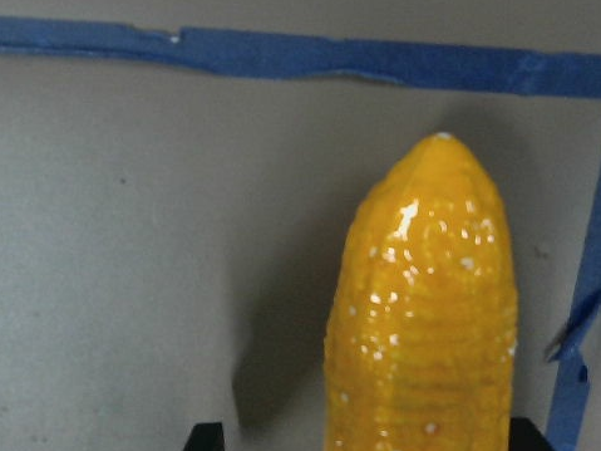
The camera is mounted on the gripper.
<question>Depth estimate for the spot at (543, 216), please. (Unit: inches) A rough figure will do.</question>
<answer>6 inches</answer>
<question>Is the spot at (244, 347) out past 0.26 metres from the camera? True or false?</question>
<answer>false</answer>
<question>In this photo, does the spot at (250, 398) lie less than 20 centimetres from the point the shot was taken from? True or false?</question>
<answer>true</answer>
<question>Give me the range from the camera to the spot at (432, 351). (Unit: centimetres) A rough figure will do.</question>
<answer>11 centimetres</answer>
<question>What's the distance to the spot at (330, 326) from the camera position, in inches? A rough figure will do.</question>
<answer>5 inches</answer>
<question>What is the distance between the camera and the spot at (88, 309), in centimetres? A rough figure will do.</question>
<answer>15 centimetres</answer>
